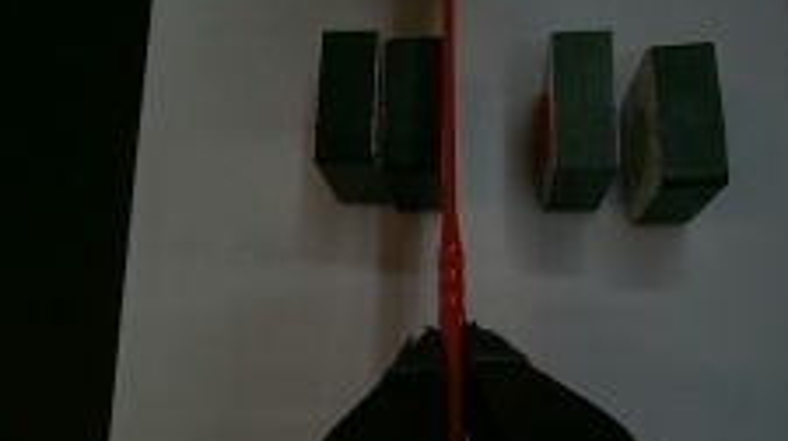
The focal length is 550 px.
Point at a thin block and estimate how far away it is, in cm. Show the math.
Location: (348, 127)
Edges: (317, 119), (377, 115)
Apparent size = sqrt((377 - 317)^2 + (119 - 115)^2) = 60 px
True size: about 1.8 cm
Depth = focal length * true size / apparent size = 550 * 1.8 / 60 = 16.5 cm
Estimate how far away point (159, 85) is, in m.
0.206
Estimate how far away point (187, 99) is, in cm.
20.4
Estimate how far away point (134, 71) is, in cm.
20.8
